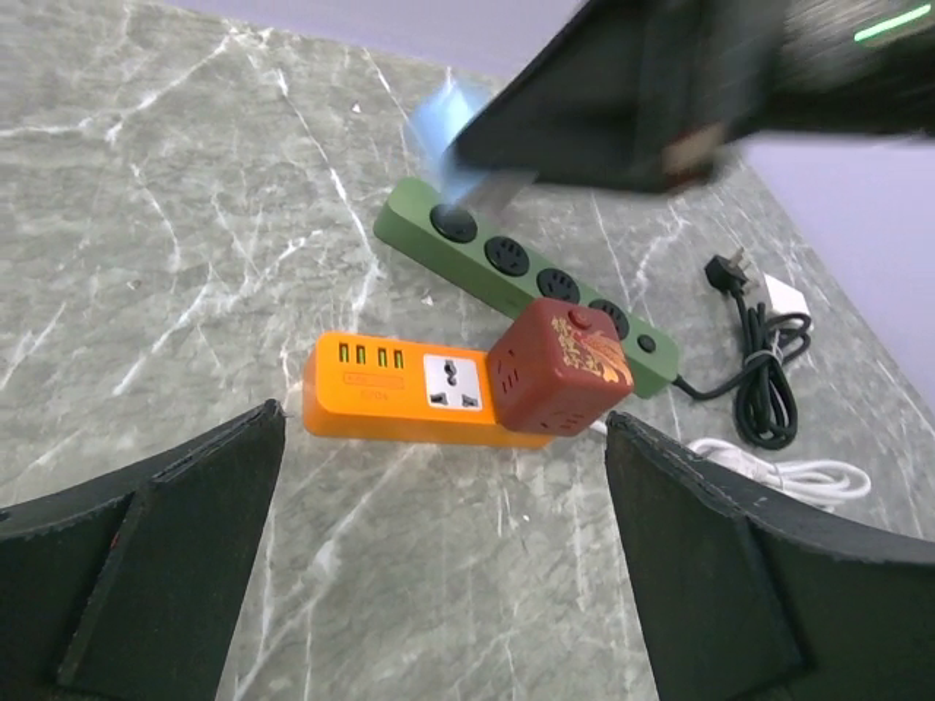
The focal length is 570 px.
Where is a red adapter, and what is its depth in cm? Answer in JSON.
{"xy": [557, 365], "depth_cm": 28.8}
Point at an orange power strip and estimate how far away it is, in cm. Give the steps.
Pixel: (371, 387)
Endpoints: (425, 442), (432, 344)
Apparent span = √((432 - 425)² + (442 - 344)²) = 98 px
Real span ≈ 5.7 cm
Distance = focal length × real span / apparent span = 570 × 5.7 / 98 = 33.2 cm
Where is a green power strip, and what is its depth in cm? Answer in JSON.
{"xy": [462, 249], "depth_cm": 39.8}
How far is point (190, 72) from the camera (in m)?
0.41
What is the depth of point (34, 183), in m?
0.32
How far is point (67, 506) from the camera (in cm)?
8.1
